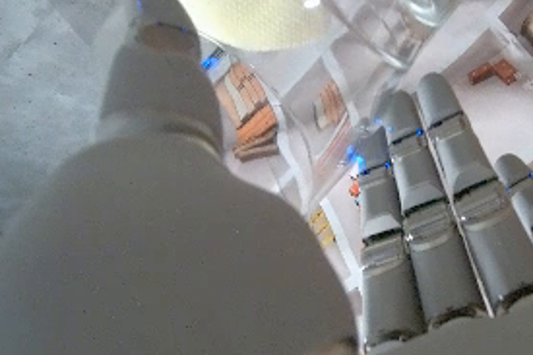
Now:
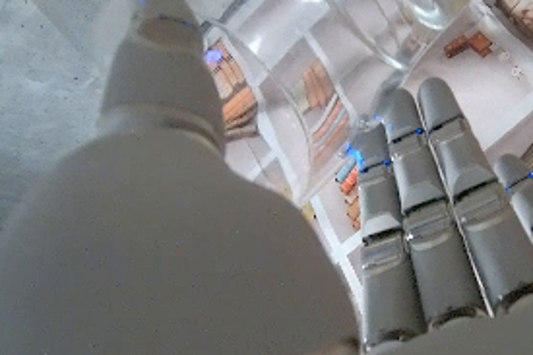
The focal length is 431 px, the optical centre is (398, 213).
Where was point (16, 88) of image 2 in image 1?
[47, 102]
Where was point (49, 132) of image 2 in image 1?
[76, 145]
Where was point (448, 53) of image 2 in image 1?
[472, 80]
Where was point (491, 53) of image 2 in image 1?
[516, 81]
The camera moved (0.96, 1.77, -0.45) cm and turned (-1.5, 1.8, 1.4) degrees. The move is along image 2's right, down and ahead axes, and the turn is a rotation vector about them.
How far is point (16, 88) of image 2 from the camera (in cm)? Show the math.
In image 1: (47, 102)
Lens distortion: small, but non-square pixels can throw off triangulation
Estimated depth ~ 96.5 cm
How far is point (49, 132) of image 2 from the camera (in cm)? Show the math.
In image 1: (76, 145)
Lens distortion: small, but non-square pixels can throw off triangulation
Estimated depth ~ 110.5 cm
